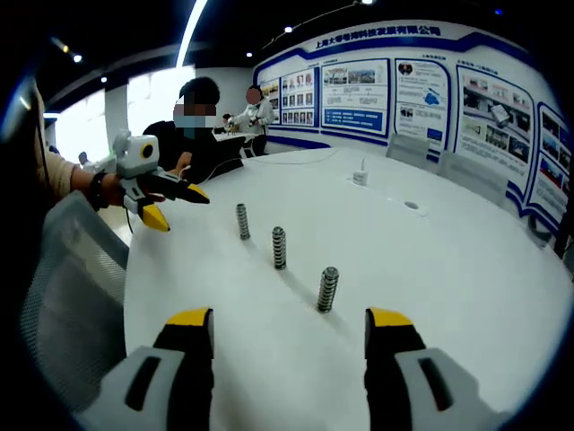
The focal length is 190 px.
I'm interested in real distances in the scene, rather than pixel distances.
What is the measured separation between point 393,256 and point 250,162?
2.123 feet

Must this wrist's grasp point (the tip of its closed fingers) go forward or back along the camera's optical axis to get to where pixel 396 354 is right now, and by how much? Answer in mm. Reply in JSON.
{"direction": "back", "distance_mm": 76}

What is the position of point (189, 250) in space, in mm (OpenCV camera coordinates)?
(-156, 45, 262)

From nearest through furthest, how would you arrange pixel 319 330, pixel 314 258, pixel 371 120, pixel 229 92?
pixel 319 330
pixel 314 258
pixel 371 120
pixel 229 92

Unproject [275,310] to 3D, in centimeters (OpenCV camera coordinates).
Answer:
(-1.5, 9.2, 18.2)

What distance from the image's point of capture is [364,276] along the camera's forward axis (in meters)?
0.220

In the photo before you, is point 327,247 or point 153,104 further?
point 153,104

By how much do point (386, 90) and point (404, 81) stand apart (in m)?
0.285

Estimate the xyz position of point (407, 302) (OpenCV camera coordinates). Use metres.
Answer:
(0.139, 0.095, 0.177)

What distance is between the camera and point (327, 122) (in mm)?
2525

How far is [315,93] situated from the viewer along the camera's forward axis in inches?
96.88

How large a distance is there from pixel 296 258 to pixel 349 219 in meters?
0.144

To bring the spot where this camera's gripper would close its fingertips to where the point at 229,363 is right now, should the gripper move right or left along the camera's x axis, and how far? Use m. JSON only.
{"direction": "left", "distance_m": 0.058}

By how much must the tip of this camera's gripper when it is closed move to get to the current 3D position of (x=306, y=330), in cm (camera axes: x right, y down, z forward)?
(1.2, 4.4, 3.5)

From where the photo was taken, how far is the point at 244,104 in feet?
12.732

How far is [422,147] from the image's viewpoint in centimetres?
139.1

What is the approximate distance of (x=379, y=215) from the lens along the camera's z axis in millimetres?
353

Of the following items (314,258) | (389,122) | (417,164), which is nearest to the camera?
(314,258)

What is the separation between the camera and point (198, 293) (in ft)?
0.640

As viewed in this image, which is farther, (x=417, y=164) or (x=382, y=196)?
(x=417, y=164)

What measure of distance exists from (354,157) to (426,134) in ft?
4.582

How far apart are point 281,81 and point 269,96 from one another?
1.828 feet

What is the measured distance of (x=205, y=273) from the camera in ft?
0.737

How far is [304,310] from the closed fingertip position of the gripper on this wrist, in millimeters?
65

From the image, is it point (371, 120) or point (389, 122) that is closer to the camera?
point (389, 122)

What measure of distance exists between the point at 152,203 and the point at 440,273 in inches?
16.50

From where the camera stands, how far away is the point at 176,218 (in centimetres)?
35.0
